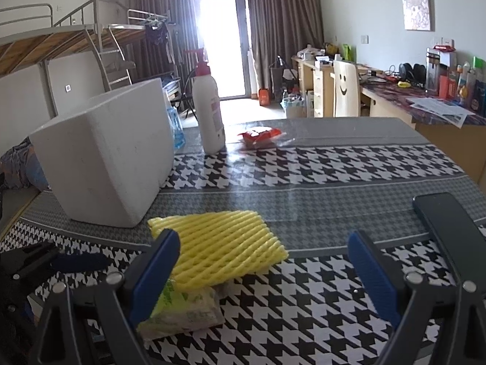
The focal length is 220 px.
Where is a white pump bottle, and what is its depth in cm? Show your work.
Pixel: (209, 111)
Endpoints: (195, 109), (220, 104)
Size in pixels = √((220 − 195)² + (109 − 104)²) = 25 px
Actual size ≈ 4.5 cm
Depth = focal length × actual size / size in pixels = 220 × 4.5 / 25 = 39.6 cm
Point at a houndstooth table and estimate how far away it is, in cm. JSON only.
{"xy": [336, 177], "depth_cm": 32.0}
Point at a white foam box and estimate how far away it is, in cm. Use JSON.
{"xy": [113, 154], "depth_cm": 20.9}
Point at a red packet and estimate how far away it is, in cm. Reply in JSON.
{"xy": [262, 135], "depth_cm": 41.0}
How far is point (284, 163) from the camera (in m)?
0.368
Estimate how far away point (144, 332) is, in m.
0.121
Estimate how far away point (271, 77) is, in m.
3.420
